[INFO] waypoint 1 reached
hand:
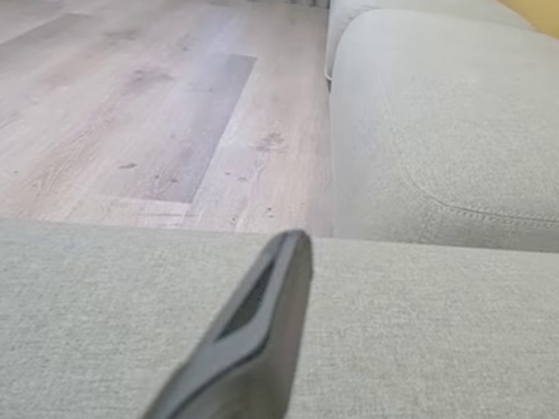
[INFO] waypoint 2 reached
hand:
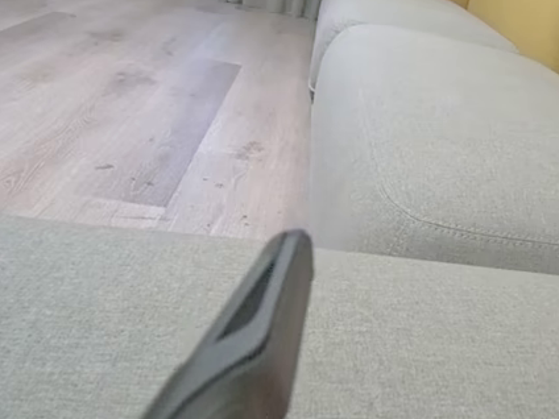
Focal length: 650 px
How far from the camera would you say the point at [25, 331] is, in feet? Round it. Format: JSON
{"estimate_ft": 1}
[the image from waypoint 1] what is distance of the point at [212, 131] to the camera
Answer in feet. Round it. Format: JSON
{"estimate_ft": 5}
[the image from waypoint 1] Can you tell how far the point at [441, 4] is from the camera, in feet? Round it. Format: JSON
{"estimate_ft": 5}
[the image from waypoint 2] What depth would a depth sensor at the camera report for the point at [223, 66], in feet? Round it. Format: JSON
{"estimate_ft": 8}
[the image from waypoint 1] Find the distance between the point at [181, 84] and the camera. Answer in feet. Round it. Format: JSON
{"estimate_ft": 6}
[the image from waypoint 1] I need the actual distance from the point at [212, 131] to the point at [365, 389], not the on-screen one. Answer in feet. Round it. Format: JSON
{"estimate_ft": 5}
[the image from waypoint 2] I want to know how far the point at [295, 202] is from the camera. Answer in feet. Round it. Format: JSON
{"estimate_ft": 5}
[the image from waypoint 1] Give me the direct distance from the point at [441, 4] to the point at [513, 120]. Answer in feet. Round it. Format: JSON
{"estimate_ft": 3}
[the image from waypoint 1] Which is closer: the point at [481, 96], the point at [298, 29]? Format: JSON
{"estimate": "point at [481, 96]"}
